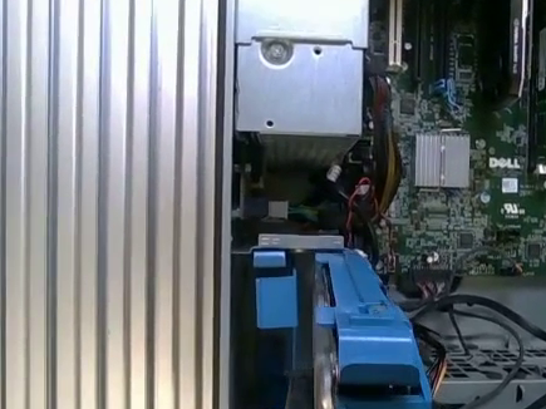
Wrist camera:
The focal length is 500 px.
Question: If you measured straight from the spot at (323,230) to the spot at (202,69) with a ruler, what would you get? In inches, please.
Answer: 6.9 in

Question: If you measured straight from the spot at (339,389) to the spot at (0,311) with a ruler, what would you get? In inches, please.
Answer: 15.2 in

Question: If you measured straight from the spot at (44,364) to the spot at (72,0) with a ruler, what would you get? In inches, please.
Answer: 11.6 in

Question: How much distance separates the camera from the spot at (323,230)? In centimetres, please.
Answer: 34.2 cm

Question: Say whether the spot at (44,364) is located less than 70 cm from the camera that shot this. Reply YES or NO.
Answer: YES

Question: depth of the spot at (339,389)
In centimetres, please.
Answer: 11.1 cm

